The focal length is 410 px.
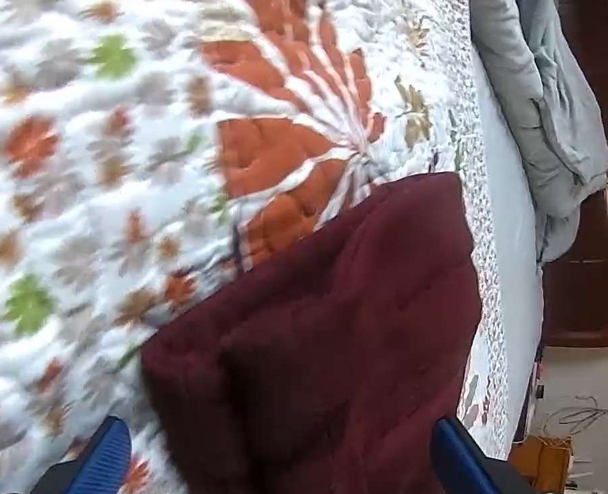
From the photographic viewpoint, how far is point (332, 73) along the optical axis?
19.6 cm

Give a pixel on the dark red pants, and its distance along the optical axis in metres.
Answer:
(335,359), 0.125 metres

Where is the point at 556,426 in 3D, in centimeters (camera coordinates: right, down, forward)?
(152.0, 99.2, 194.7)

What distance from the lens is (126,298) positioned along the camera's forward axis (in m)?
0.10

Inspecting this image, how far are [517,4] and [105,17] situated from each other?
3.590 ft

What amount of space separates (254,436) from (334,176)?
114 millimetres

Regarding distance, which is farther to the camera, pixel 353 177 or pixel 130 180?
pixel 353 177

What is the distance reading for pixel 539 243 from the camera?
1.32 m

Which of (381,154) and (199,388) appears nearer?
(199,388)

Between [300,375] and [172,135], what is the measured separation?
78mm

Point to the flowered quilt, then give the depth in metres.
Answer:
(13,118), 0.075 metres

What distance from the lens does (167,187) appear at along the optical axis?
4.39 inches

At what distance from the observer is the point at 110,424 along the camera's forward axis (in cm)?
9.2

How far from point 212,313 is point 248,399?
2.8cm

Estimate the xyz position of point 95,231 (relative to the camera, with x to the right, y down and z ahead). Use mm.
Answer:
(-52, -5, 94)

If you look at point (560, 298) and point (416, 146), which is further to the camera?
point (560, 298)

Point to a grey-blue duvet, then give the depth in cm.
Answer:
(529, 51), 76.0 cm

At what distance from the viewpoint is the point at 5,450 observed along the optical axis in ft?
0.24

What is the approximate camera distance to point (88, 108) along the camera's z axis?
8.9 centimetres

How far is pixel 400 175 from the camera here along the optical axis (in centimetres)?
27.1
